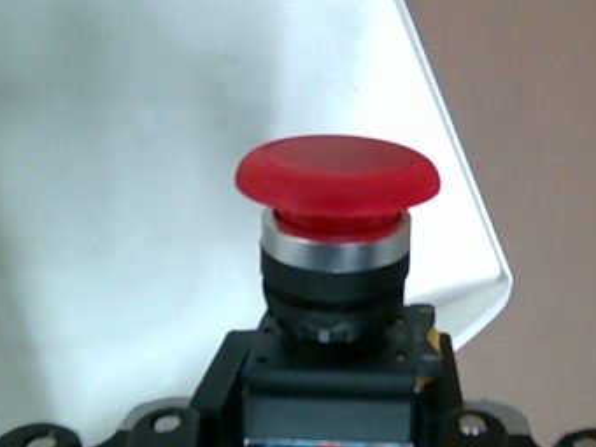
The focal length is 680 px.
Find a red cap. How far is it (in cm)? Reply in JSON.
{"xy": [337, 190], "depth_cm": 12.6}
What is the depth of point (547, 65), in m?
0.451
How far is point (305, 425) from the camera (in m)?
0.125
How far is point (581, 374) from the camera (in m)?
0.456
